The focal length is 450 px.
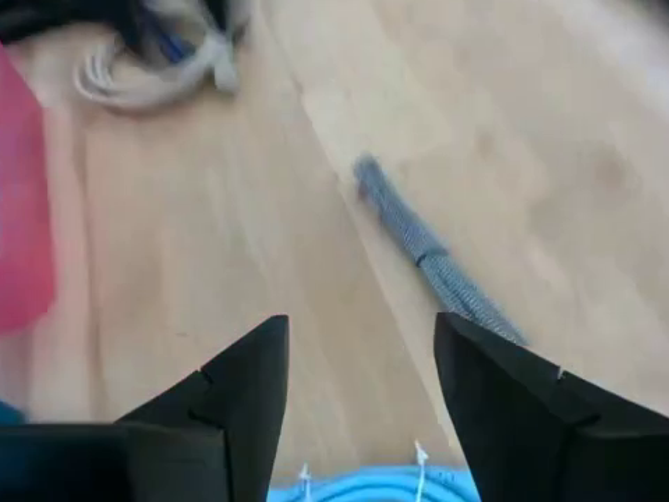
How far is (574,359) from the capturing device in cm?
25.7

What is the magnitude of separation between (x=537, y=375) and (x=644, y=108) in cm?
34.8

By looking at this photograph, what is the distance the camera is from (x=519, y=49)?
1.231 ft

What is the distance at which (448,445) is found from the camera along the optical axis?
0.795ft

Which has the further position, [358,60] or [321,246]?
[358,60]

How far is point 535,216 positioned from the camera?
0.988 ft

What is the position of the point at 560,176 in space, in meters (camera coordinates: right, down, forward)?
(0.156, -0.051, 0.314)

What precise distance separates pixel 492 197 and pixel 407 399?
0.491 ft

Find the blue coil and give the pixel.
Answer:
(385, 490)

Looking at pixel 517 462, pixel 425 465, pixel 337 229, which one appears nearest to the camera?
pixel 517 462

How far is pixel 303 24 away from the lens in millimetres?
423

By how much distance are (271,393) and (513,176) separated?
284 mm

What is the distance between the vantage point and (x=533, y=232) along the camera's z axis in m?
0.296

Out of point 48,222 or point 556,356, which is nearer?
point 556,356

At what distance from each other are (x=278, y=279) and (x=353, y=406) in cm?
9.6

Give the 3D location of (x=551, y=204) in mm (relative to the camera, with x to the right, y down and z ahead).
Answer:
(145, -31, 304)

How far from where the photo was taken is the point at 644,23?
1.226 feet

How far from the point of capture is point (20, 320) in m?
0.294
